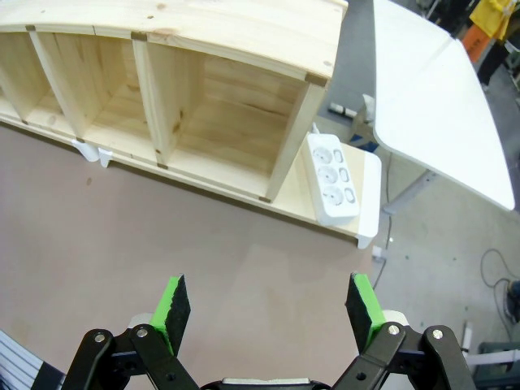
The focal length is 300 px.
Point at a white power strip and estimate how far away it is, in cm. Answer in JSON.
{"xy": [333, 191], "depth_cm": 50.4}
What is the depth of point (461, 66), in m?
1.097
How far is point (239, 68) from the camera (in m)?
0.495
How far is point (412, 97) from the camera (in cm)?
85.5
